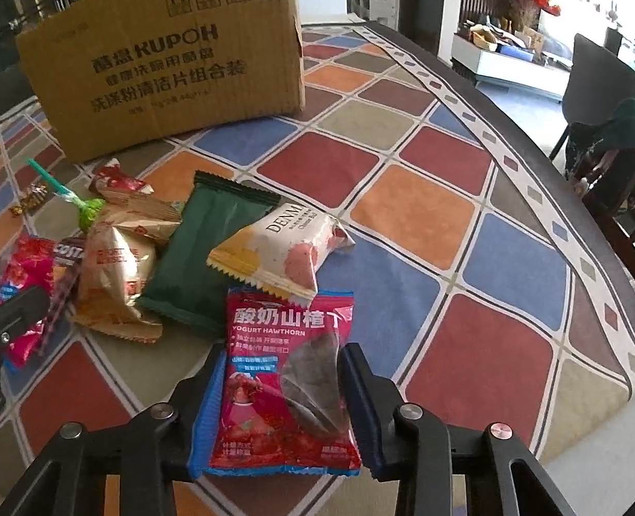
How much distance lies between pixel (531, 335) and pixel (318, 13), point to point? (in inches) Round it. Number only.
60
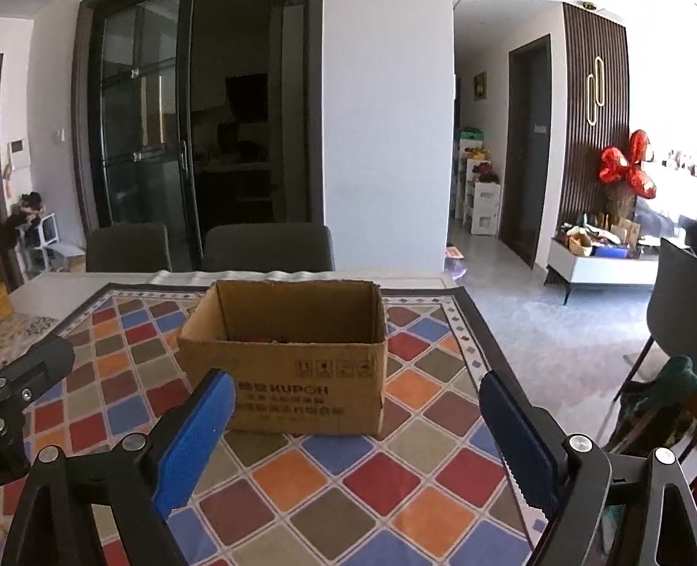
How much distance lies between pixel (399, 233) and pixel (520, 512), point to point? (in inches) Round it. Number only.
57
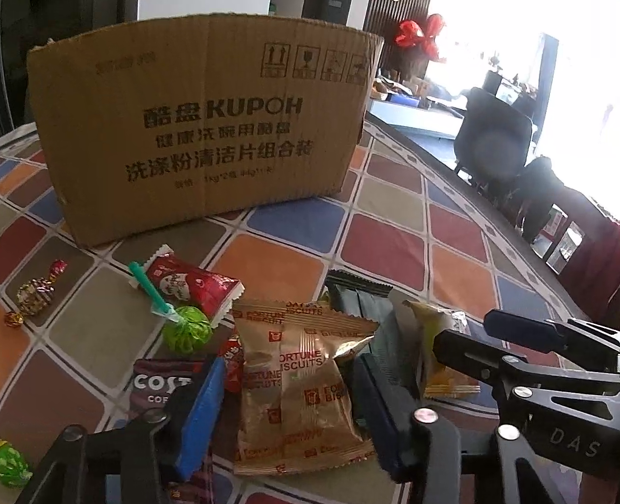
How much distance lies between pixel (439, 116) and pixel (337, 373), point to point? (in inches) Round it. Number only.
120
